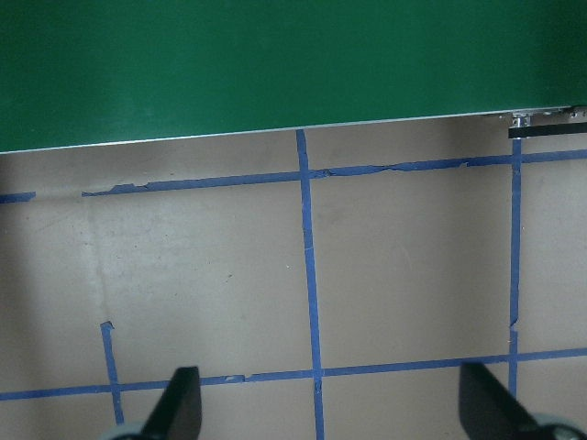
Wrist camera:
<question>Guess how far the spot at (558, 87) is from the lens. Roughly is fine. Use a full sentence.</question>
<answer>The spot at (558, 87) sits 40 centimetres from the camera.</answer>
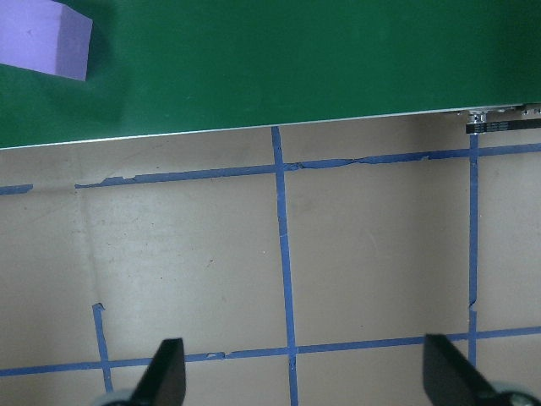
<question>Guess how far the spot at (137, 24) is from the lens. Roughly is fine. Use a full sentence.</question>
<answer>The spot at (137, 24) sits 39 centimetres from the camera.</answer>
